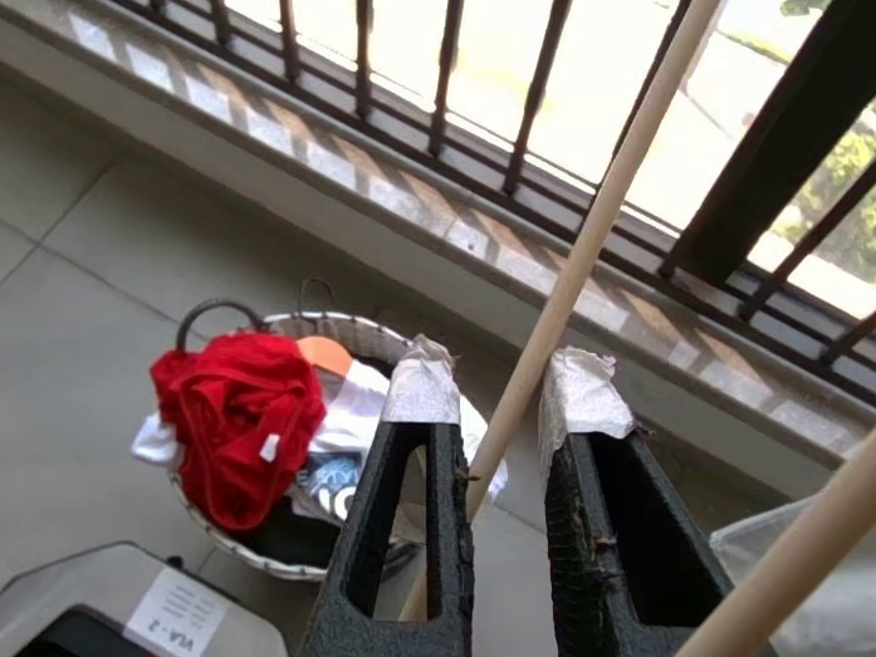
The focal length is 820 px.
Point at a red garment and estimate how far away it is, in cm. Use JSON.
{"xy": [240, 390], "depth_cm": 97.3}
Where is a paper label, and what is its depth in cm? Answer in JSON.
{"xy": [172, 622], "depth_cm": 101.9}
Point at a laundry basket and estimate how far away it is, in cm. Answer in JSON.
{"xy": [368, 339], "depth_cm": 110.3}
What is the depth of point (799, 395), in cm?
115.2
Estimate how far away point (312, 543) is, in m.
1.01
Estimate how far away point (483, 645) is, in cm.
124.8
